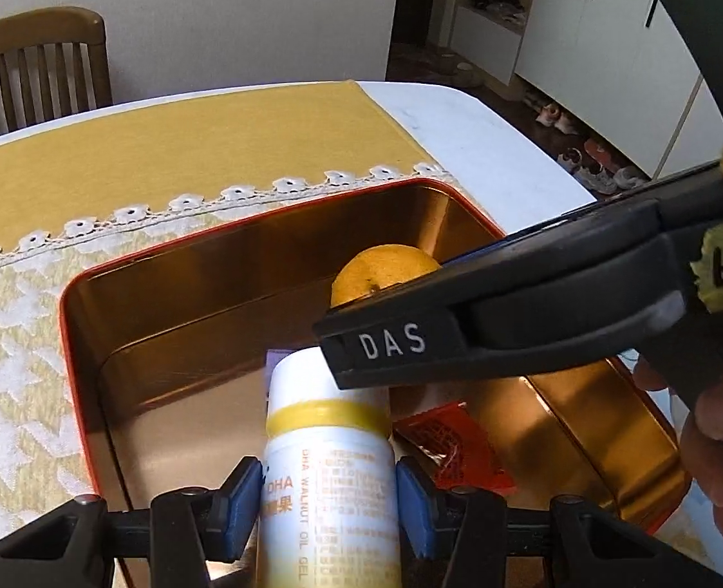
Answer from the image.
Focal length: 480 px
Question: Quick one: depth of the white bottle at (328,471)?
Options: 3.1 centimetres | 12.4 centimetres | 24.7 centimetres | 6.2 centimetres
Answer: 12.4 centimetres

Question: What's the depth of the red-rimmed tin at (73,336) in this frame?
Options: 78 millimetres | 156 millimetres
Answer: 156 millimetres

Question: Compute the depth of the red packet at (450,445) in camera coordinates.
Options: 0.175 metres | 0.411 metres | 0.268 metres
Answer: 0.175 metres

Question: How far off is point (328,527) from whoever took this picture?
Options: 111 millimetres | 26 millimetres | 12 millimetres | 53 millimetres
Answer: 111 millimetres

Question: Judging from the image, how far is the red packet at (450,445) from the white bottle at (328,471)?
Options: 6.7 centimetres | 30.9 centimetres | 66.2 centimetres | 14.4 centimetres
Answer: 6.7 centimetres

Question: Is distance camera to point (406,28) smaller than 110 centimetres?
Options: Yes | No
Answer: No

